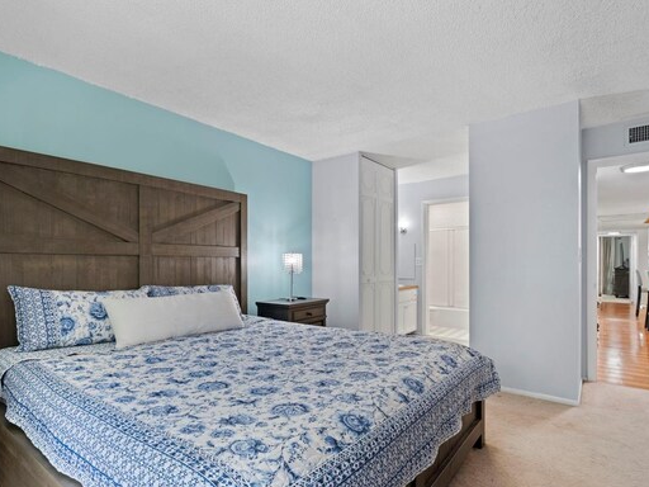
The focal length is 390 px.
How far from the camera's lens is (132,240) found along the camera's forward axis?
2880mm

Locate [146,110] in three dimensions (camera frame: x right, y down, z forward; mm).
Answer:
(-1482, -1099, 3116)

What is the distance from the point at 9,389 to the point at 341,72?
8.79 feet

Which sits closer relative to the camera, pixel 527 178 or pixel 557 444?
pixel 557 444

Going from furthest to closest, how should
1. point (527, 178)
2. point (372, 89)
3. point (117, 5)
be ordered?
point (527, 178) → point (372, 89) → point (117, 5)

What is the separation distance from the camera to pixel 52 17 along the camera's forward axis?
6.57 ft

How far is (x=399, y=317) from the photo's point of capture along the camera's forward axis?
5.84 m

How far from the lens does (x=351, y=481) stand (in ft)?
3.57

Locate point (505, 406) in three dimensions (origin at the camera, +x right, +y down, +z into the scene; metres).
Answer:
(1.47, 1.33, 3.24)

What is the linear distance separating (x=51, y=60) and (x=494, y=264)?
3.89m

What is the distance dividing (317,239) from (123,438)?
3890 mm

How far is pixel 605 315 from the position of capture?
8.69 meters

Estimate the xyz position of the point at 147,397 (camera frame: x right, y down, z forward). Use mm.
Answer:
(-670, 582, 1401)

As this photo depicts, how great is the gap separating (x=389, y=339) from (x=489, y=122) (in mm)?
2460

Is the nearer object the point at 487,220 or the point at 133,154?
the point at 133,154

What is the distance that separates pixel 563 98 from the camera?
3316 mm

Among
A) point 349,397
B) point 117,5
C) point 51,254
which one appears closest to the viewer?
point 349,397

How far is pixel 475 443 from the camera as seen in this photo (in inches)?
96.9

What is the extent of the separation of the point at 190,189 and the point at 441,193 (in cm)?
417

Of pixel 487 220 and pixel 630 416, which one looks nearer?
pixel 630 416

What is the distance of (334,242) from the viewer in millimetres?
4802

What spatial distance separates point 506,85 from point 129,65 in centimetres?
271

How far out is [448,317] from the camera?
281 inches
